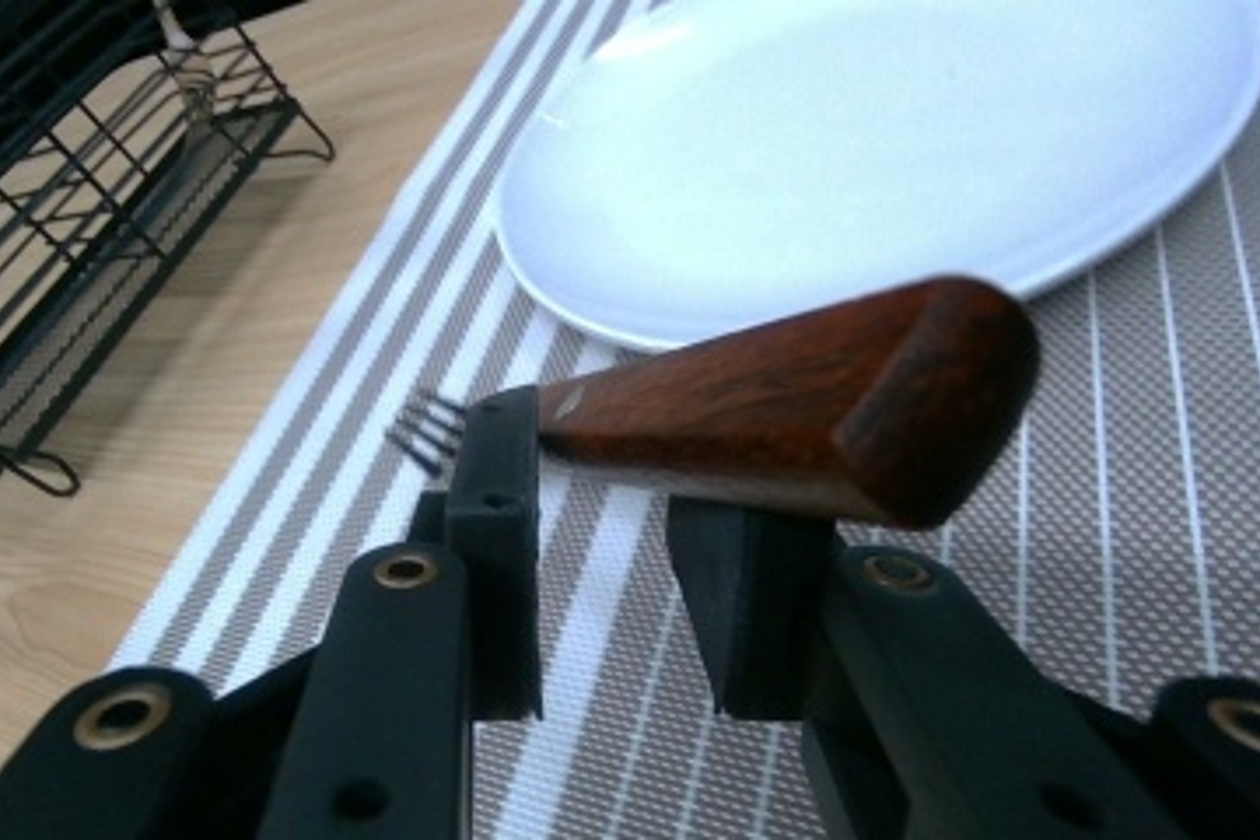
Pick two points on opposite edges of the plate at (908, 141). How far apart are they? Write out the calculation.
Actual size ≈ 18.7 cm
Edges: (502, 175), (1202, 175)
Apparent size = 1202 − 502 = 700 px
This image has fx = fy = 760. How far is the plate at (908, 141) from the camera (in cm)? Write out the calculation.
Distance = focal length × actual size / apparent size = 760 × 18.7 / 700 = 20.3 cm
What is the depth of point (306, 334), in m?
0.291
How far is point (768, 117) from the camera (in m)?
0.250
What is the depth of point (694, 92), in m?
0.276
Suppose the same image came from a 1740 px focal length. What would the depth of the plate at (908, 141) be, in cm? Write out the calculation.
Distance = focal length × actual size / apparent size = 1740 × 18.7 / 700 = 46.5 cm
